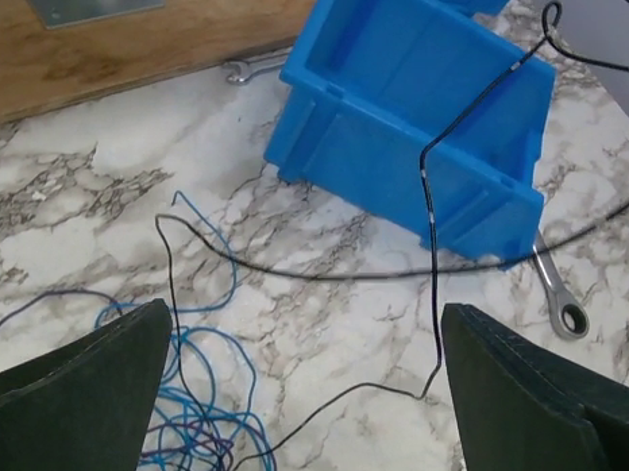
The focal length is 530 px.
What's the sideways direction that gets the gripper clear of the silver wrench at (x=568, y=320)? Answer: left
Within the camera frame, is the blue bin at (x=386, y=64) situated up or down from the silver wrench at (x=568, y=320)? Answer: up
In the frame, is the blue bin at (x=386, y=64) right or left of the jaws? Answer: right
